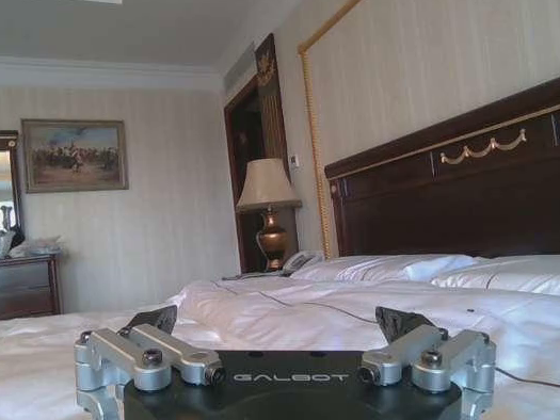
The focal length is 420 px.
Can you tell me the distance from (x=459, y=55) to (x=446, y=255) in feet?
2.503

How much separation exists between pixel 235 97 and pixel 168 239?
1.417 metres

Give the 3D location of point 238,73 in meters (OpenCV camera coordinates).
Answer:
(-0.371, -1.210, 3.689)

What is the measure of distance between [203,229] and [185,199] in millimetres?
325

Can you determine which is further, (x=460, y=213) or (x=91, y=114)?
(x=91, y=114)

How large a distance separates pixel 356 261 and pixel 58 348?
3.928 feet

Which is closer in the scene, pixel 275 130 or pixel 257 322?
pixel 257 322

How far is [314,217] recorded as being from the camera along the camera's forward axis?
8.854 ft

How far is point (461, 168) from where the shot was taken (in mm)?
1604

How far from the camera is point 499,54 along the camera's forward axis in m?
1.489

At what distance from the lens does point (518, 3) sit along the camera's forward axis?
141.8cm

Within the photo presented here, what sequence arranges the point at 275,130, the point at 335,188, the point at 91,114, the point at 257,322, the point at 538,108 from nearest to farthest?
1. the point at 257,322
2. the point at 538,108
3. the point at 335,188
4. the point at 275,130
5. the point at 91,114

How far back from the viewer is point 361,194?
2.161 meters

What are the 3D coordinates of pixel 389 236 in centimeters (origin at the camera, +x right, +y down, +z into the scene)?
(51.5, 12.4, 199.8)

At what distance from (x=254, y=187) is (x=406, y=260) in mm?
1325

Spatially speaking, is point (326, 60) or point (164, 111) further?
point (164, 111)

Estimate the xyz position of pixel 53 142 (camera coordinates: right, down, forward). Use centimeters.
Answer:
(-190.0, -57.0, 339.9)

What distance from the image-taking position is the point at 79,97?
3.532 meters

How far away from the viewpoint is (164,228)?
3734mm

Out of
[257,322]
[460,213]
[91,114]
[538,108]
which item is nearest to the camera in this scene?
[257,322]

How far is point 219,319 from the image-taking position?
1.026 m

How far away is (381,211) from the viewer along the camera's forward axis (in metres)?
2.037

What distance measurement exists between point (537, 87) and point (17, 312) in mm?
3155
